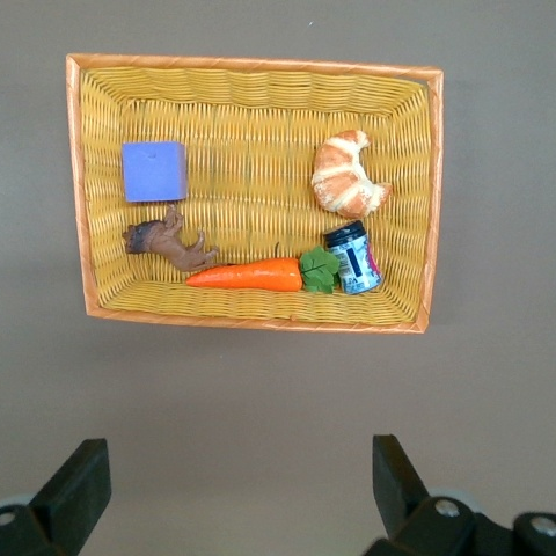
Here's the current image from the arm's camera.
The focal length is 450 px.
Tell me how much farther the gripper must advance to line up with the croissant. A rough figure will do. Reply in plain English.

The forward distance from the fingertips along the gripper's axis to the croissant is 35 cm.

Which way is the purple cube from the gripper, left or right? Reply in plain English.

Aligning the TCP with the purple cube requires a shift to the left.

Measure the sideways offset of the croissant from the jaws. A rough figure will do. Reply in plain English.

The lateral move that lines the hand up with the croissant is 10 cm right.

In the camera's picture, would you move the gripper up or down to point at the croissant? Reply in plain English.

In the wrist camera image, pointing straight at the croissant requires the gripper to move up.

fingertips to the basket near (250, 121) under 60 cm? (Y/N)

Y

